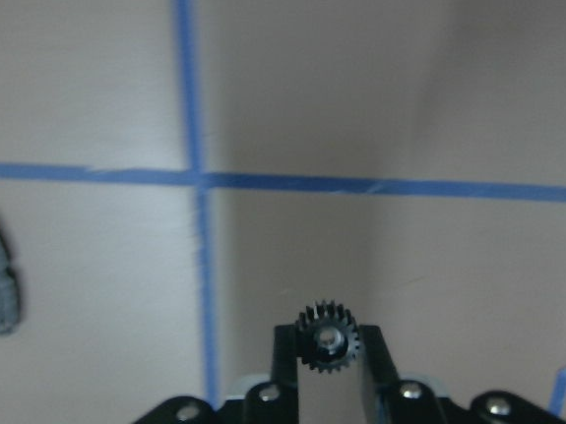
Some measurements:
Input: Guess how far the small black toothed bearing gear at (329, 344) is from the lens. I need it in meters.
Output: 0.146 meters
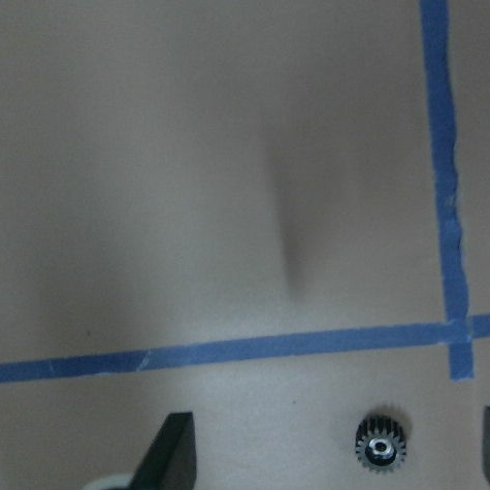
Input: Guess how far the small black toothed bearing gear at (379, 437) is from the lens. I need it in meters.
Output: 0.207 meters
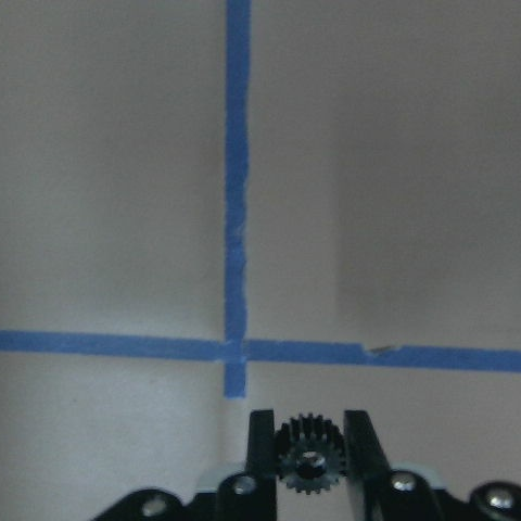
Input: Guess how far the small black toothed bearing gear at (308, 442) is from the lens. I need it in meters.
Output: 0.137 meters
